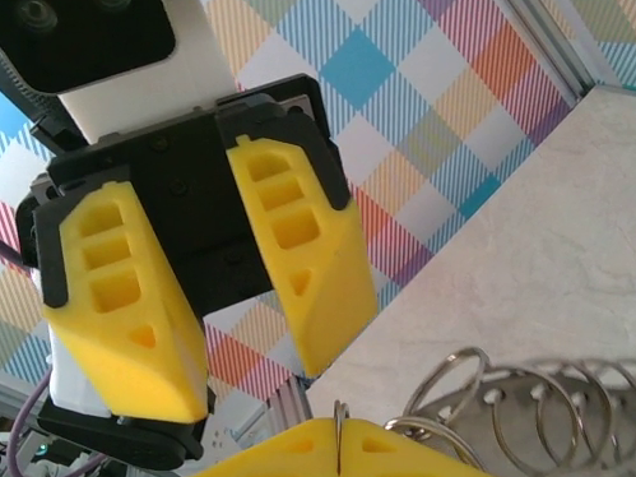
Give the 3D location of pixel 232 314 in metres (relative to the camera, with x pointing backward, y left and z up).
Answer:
(-0.878, 0.149, -0.133)

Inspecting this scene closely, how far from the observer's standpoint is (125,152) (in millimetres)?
149

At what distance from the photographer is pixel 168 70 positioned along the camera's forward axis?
15.3 centimetres

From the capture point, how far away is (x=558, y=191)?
72.0 cm

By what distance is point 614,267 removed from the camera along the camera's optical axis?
0.580m

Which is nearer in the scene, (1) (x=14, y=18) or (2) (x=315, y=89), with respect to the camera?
(1) (x=14, y=18)

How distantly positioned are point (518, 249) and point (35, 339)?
0.768 m

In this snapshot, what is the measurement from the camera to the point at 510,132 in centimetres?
86.5

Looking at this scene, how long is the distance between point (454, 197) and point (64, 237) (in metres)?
0.829

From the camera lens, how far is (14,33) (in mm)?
125

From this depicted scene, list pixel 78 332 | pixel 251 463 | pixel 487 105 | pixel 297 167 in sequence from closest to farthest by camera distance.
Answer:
pixel 251 463 < pixel 78 332 < pixel 297 167 < pixel 487 105

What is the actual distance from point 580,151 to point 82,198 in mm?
762

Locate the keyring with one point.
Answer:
(566, 416)

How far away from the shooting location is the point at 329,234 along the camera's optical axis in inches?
4.53

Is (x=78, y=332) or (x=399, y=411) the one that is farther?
(x=399, y=411)

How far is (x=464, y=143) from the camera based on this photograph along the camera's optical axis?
0.853 meters

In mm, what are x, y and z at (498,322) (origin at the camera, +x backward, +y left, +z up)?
(-663, -244, -112)

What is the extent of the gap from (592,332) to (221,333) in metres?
0.590
